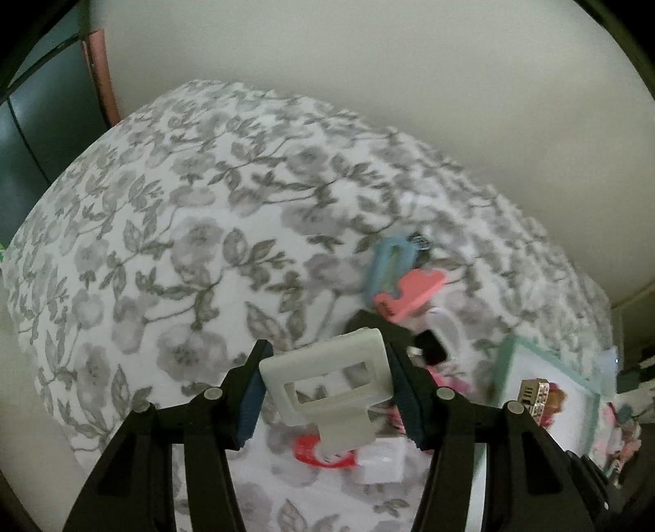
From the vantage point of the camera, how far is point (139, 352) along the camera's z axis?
188 mm

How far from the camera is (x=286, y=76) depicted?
16.34 inches

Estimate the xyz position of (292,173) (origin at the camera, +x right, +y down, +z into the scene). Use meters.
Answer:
(-0.045, -0.142, 0.308)

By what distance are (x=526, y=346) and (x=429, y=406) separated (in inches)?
9.96

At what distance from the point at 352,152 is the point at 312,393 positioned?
0.328m

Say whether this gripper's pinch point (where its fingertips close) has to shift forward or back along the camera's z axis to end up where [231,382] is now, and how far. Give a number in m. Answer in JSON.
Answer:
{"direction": "back", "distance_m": 0.048}

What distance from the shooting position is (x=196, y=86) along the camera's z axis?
43.2 cm

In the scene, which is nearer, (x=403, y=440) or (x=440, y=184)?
(x=403, y=440)

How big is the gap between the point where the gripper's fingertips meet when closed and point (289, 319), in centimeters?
10.0

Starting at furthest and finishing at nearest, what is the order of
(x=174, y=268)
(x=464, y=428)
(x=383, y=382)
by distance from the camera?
(x=174, y=268)
(x=383, y=382)
(x=464, y=428)

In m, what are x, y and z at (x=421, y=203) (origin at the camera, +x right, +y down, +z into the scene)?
(0.126, -0.104, 0.309)

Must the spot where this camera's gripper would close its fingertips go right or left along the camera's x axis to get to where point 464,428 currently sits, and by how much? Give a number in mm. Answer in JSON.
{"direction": "right", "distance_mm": 40}

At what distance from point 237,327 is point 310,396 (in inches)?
3.52

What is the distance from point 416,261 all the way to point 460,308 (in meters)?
0.079

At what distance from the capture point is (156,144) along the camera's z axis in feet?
1.044

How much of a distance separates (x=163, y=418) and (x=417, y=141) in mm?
495

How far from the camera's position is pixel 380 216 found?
0.290 meters

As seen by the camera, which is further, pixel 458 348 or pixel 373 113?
pixel 373 113

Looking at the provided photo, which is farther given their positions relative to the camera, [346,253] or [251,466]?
[346,253]

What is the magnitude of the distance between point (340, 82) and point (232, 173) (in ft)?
1.017

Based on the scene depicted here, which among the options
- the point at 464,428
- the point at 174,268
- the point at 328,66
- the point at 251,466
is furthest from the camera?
the point at 328,66

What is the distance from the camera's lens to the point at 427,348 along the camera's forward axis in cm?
21.5

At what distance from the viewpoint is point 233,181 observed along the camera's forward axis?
0.954 ft

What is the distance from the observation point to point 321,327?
0.226 metres

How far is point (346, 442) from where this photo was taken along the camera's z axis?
0.088 meters

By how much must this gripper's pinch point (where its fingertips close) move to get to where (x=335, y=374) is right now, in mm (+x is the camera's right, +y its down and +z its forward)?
(9, 47, 79)

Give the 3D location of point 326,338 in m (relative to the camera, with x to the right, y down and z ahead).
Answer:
(0.000, 0.052, 0.223)
